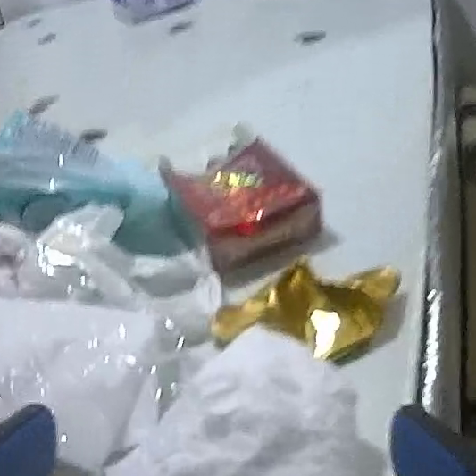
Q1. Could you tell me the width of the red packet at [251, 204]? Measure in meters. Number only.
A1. 0.055

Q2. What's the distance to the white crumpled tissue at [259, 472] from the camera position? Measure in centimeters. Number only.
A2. 15.8

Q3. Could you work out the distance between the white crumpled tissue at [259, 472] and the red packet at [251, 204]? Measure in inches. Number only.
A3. 6.2

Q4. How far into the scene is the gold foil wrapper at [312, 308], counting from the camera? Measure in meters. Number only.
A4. 0.241

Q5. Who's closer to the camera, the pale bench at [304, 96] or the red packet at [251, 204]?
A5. red packet

